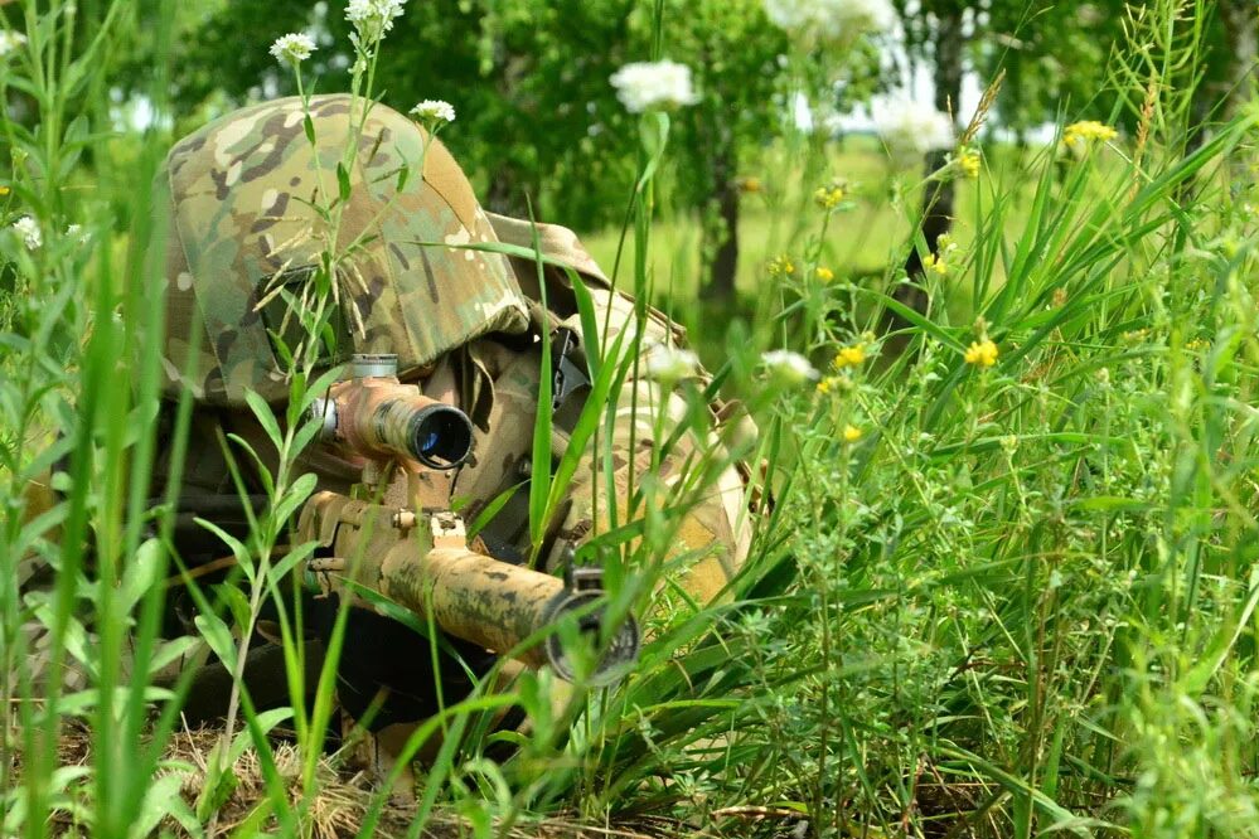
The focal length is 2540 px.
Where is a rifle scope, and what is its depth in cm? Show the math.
Location: (392, 418)
Endpoints: (330, 392), (470, 449)
Span in pixels = sqrt((470 - 330)^2 + (449 - 392)^2) = 151 px
Physical span ≈ 10.4 cm
Distance from the camera = focal length * physical span / span in pixels = 2540 * 10.4 / 151 = 174.9 cm
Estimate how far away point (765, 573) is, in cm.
174.4
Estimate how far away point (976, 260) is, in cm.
190.0
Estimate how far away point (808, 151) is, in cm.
141.1
